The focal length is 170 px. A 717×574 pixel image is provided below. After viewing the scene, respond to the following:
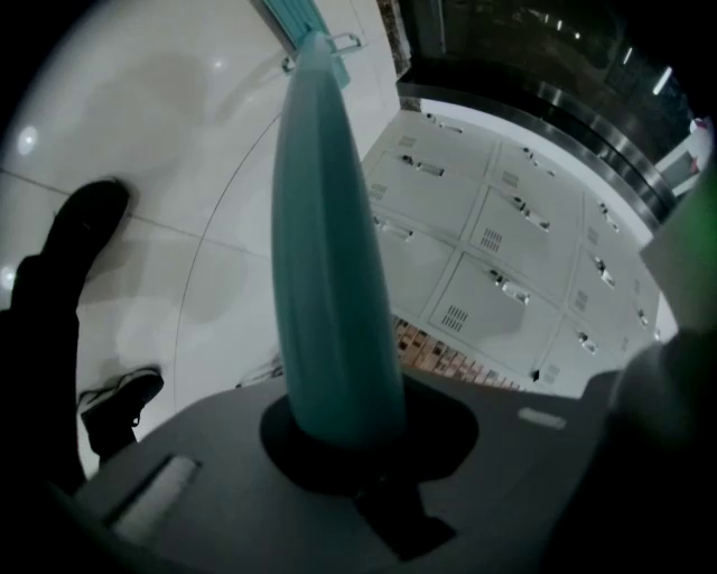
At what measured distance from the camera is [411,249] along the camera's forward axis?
514 millimetres

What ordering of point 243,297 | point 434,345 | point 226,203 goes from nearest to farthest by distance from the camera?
point 226,203 → point 243,297 → point 434,345

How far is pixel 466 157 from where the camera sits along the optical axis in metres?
0.48

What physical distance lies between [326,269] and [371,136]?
77.9cm

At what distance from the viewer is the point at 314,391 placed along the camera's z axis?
59 millimetres

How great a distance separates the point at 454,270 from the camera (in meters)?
0.47

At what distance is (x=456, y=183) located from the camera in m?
0.49

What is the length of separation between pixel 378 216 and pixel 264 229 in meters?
0.36

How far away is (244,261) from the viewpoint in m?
0.42

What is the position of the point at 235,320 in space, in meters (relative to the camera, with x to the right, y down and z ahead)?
(-0.404, 0.114, 0.472)

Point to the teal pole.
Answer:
(331,259)

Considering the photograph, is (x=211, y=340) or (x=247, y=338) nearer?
(x=211, y=340)

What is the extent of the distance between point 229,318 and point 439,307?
648 mm

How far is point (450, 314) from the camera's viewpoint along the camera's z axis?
46.1 cm

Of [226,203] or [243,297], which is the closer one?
[226,203]

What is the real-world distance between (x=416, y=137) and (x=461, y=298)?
0.66 meters

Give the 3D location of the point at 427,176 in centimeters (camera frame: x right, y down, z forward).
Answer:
(23.9, -38.6, 51.8)

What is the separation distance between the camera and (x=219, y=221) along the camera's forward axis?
313mm
